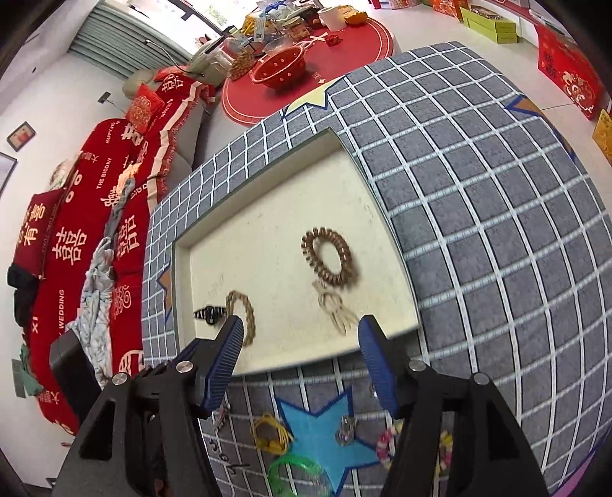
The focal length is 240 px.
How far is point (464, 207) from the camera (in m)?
0.16
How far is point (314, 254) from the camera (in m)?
0.21
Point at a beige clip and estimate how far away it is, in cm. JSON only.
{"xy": [337, 310], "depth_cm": 20.0}
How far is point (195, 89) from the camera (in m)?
1.47
